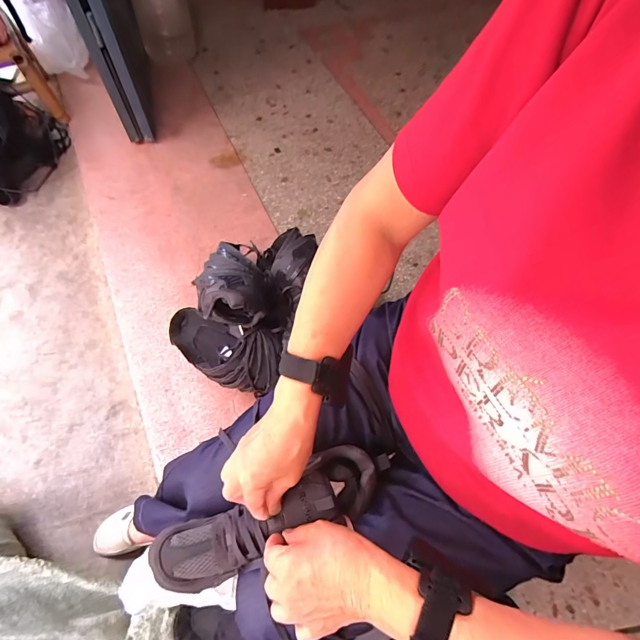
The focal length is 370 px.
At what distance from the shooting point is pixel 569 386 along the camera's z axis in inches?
6.75

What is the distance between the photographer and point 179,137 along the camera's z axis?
1329mm

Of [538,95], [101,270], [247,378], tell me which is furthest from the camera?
[101,270]

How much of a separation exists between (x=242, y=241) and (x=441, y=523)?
95.6 cm

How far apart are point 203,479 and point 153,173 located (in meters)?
1.120

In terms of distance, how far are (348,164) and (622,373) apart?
132.0 cm

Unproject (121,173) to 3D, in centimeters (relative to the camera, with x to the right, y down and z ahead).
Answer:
(-65.2, -48.1, 120.3)

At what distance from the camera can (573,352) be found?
0.562ft

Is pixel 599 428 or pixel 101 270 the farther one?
pixel 101 270

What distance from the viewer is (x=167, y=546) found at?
1.226 ft

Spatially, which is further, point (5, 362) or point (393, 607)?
point (5, 362)

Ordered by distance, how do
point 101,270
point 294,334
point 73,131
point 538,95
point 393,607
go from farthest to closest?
1. point 73,131
2. point 101,270
3. point 294,334
4. point 393,607
5. point 538,95

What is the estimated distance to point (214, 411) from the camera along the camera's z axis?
88.3cm

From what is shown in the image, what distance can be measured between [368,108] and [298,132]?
0.365 m

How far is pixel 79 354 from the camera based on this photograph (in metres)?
0.951

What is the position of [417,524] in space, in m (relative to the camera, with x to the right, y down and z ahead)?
(0.105, 0.220, 0.394)

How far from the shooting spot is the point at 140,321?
0.983 metres

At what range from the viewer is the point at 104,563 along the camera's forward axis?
74.9cm

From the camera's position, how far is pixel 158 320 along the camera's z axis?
38.77 inches

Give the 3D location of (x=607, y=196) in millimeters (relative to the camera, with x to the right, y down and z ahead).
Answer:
(122, -52, 155)

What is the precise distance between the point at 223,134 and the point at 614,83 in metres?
1.439

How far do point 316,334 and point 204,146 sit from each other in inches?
48.89

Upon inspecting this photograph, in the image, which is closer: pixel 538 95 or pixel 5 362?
pixel 538 95
